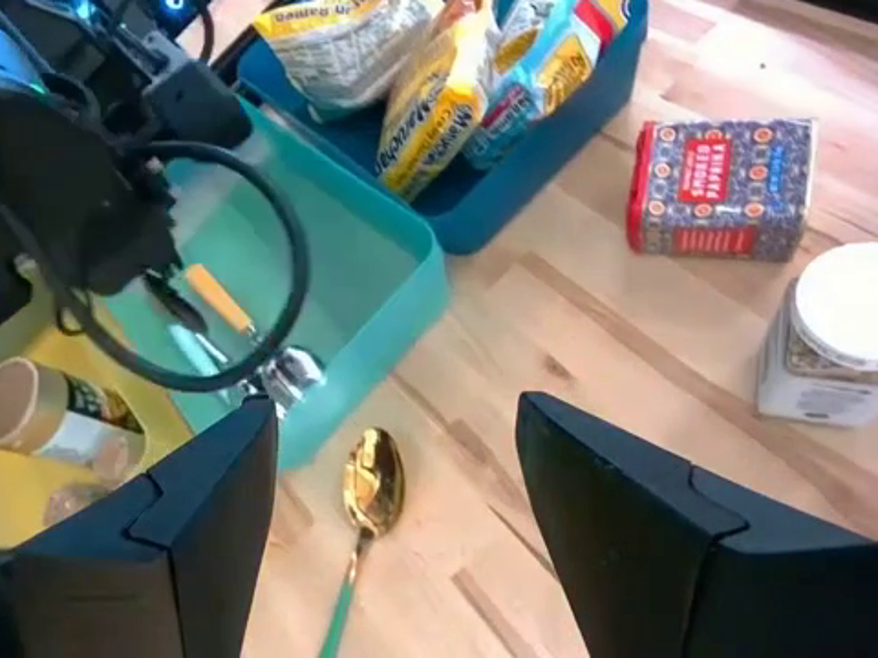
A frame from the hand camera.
**Question:** Would a gripper entering from the right border of the photo reach the white-lidded jar at column 851, row 339 sooner than one entering from the left border?
**Answer:** Yes

**Question:** To grab the white-lidded jar at column 851, row 339, should the gripper head right or left in the camera's view?
**Answer:** Right

**Question:** Someone directly behind the camera, looking where it looks, wants to face the red box at column 723, row 183. Should they turn right or left?
**Answer:** Right

